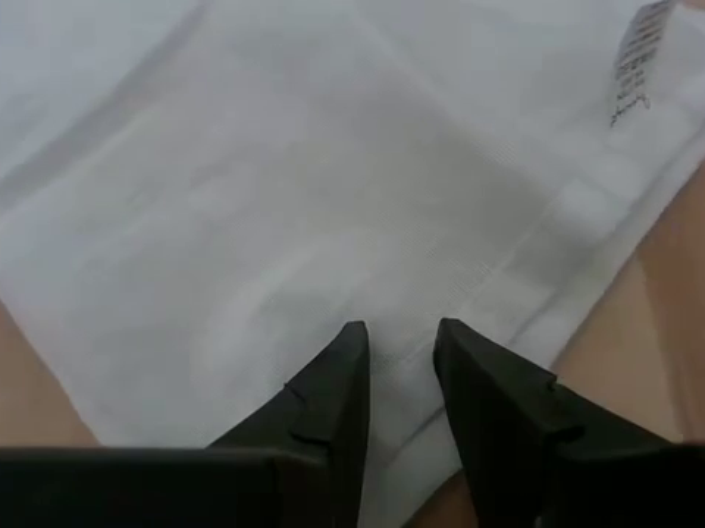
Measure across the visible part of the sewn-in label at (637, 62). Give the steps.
True size ≈ 1.0 cm
Opposite edges: (617, 57), (652, 66)
Size in the image = sqrt((652 - 617)^2 + (66 - 57)^2) = 36 px
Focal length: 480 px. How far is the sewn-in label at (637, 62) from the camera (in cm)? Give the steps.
Distance = focal length * true size / size in the image = 480 * 1.0 / 36 = 13.3 cm
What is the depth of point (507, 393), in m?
0.070
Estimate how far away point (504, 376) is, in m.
0.076
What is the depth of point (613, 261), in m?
0.112
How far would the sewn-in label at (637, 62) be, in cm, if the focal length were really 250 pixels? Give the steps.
Distance = focal length * true size / size in the image = 250 * 1.0 / 36 = 6.9 cm
